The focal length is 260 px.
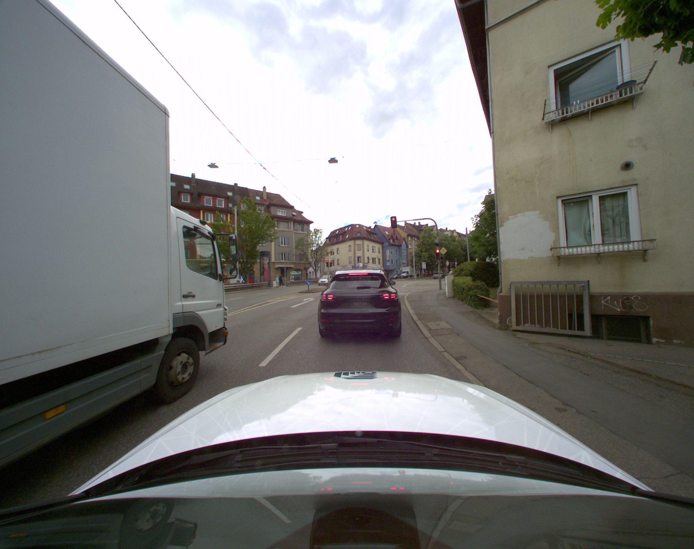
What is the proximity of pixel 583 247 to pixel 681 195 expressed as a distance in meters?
1.62

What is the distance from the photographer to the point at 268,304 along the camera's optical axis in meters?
13.3

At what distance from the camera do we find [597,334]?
5.49 meters

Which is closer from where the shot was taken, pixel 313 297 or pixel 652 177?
pixel 652 177

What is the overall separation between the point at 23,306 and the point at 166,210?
6.38ft

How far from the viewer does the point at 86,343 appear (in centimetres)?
199

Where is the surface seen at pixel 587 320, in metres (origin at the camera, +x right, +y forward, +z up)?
(5.05, 5.55, -0.99)

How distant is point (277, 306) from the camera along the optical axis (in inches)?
490

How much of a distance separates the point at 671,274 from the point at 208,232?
8182 mm

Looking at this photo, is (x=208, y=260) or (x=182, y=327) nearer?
(x=182, y=327)

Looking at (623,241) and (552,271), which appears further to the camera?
(552,271)

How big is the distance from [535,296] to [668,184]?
9.75 feet

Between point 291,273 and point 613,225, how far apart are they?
4269 centimetres

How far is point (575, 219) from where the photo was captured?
18.9ft

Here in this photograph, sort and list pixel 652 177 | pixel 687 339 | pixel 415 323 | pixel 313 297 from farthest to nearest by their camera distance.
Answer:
pixel 313 297
pixel 415 323
pixel 652 177
pixel 687 339

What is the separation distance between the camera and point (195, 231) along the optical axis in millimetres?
3545

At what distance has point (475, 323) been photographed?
684cm

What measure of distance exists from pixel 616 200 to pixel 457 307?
16.6ft

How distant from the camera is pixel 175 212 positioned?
346 cm

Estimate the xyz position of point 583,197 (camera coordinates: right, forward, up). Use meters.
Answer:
(5.03, 5.64, 1.62)

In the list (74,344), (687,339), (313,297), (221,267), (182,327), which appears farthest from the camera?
(313,297)

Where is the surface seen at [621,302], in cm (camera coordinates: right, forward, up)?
(529, 509, -57)

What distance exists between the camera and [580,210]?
5.71 metres
